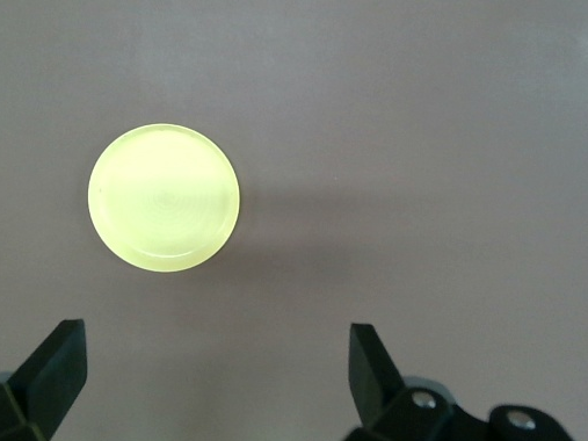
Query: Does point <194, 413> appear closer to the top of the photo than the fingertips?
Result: no
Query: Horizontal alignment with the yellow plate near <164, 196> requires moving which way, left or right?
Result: left
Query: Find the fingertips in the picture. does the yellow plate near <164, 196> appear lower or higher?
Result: higher
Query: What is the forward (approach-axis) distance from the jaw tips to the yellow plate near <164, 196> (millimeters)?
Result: 402 mm
